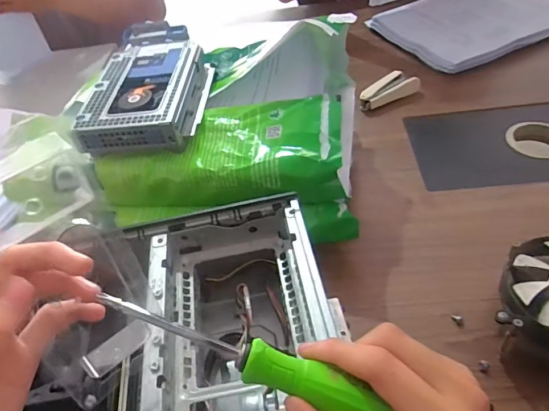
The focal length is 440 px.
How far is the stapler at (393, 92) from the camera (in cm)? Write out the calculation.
Edge pixels: (359, 101), (418, 78)
True span ≈ 9.5 cm
Span in pixels = √((418 - 359)² + (101 - 78)²) = 63 px
Depth = focal length × true span / span in pixels = 440 × 9.5 / 63 = 66.3 cm
